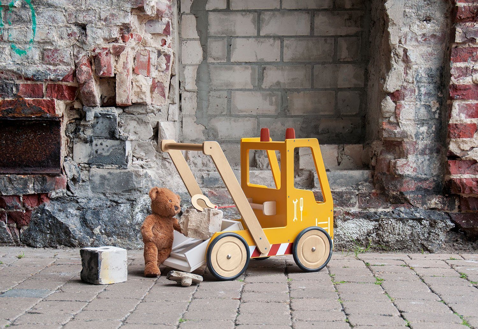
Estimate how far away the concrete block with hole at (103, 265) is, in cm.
295.1
